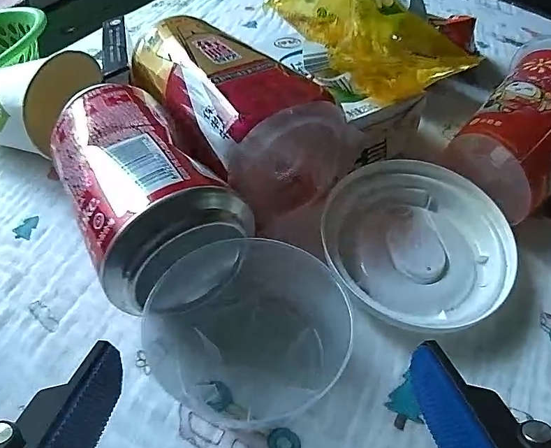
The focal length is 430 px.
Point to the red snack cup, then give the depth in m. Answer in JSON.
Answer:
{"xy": [536, 121], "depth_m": 0.184}

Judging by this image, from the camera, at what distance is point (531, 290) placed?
0.190 metres

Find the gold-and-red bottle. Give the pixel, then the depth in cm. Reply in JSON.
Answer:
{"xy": [229, 86], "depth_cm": 18.5}

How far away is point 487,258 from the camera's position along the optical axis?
0.195m

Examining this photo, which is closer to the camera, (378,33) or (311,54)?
(378,33)

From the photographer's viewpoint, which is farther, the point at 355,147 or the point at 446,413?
the point at 355,147

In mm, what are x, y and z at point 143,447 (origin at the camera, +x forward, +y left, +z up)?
(141, 49, -84)

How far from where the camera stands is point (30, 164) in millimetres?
249

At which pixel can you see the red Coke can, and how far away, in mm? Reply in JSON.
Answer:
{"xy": [138, 184], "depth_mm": 143}

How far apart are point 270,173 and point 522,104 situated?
136 mm

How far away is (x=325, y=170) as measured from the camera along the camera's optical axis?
211 mm

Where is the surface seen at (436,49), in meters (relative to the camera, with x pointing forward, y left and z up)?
(0.186, -0.078, 0.084)

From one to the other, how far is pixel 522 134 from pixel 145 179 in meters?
0.172

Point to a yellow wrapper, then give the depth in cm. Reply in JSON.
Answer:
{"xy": [362, 30], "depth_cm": 18.7}

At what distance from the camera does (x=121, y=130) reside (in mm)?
168

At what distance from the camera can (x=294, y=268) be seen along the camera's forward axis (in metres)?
0.166

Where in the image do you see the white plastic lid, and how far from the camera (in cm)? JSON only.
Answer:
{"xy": [421, 247], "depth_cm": 19.9}

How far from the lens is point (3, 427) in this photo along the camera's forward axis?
66mm

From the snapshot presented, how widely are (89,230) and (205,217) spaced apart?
4.4 cm

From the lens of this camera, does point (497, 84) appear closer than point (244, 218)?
No

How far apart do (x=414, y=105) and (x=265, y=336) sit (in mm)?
153

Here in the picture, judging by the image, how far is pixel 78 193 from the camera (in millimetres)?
155

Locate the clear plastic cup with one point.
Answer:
(246, 327)
